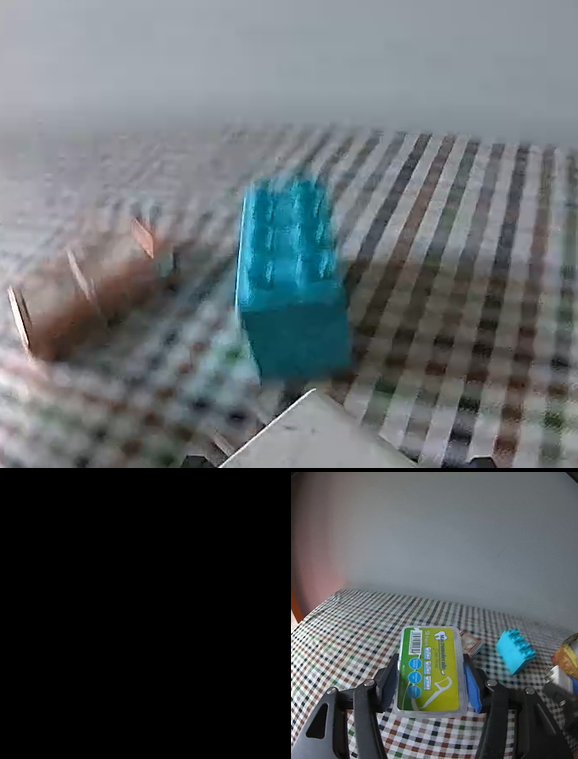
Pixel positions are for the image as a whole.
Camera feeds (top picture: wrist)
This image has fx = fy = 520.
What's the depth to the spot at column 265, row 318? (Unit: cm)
16.1 cm

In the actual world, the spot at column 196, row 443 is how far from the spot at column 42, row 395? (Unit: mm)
81 mm

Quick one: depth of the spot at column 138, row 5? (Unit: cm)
32.3 cm

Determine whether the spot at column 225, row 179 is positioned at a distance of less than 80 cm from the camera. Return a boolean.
true

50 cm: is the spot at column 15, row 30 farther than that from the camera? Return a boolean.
false

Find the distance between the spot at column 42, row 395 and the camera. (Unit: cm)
20.1 cm

